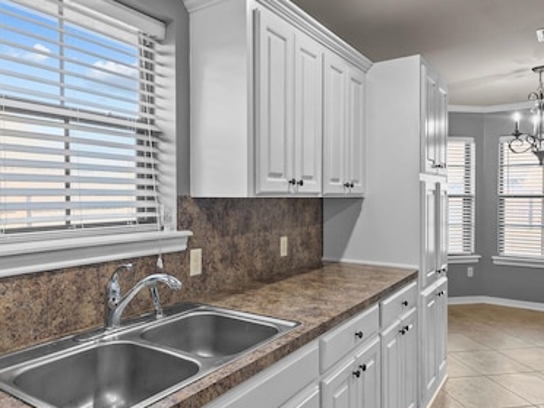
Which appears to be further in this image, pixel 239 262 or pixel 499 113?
pixel 499 113

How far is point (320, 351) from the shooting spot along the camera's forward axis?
171 centimetres

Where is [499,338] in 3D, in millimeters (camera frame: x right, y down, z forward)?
(2242, 1328, 4618)

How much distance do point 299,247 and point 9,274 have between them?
187 centimetres

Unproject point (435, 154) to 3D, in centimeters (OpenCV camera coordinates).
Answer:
(111, -34, 315)

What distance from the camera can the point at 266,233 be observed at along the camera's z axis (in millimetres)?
2632

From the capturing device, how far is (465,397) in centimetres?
328

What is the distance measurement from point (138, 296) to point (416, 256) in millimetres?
1754

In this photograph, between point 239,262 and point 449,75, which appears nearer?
point 239,262

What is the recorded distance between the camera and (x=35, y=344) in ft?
4.68

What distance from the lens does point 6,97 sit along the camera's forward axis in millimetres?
1455

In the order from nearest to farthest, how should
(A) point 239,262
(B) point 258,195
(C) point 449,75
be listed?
1. (B) point 258,195
2. (A) point 239,262
3. (C) point 449,75

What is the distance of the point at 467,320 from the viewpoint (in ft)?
17.1

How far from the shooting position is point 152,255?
1884 millimetres

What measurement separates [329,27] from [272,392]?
252cm

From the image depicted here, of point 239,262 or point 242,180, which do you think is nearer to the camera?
point 242,180

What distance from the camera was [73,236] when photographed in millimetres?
1663

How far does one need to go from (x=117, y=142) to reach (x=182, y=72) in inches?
17.9

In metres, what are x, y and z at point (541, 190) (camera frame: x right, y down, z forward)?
(3.32, -0.17, 5.74)

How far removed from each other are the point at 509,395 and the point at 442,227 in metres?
1.29

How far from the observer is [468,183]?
594 cm

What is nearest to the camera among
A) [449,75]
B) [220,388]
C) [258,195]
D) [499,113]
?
[220,388]

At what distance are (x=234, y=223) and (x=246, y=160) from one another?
54cm
